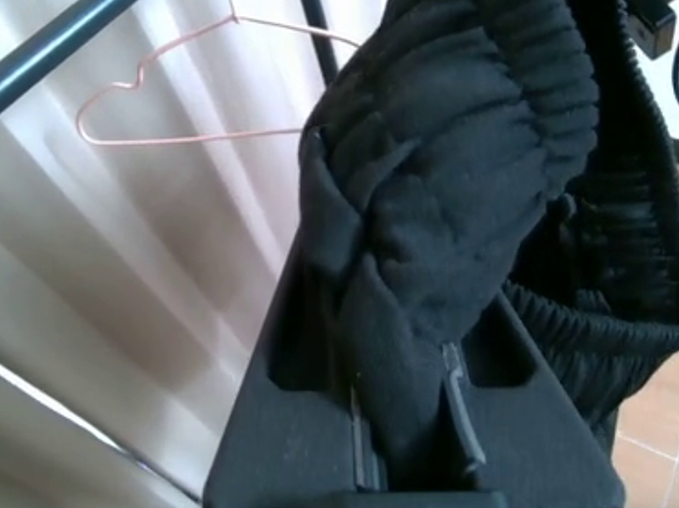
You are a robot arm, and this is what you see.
Looking through the camera, pixel (130, 490) is about 1.007 m away.
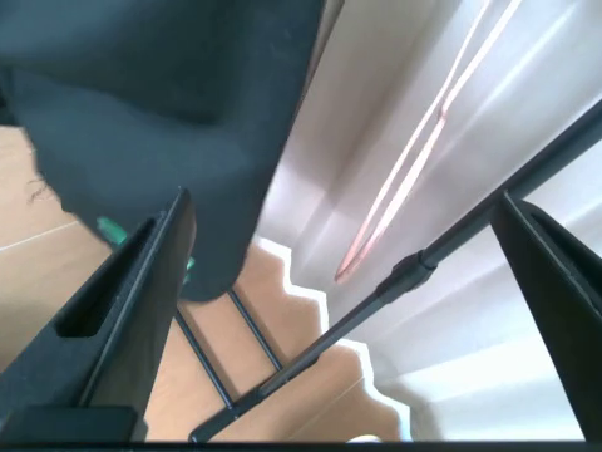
Looking through the camera, pixel (442, 204) is about 0.728 m away.
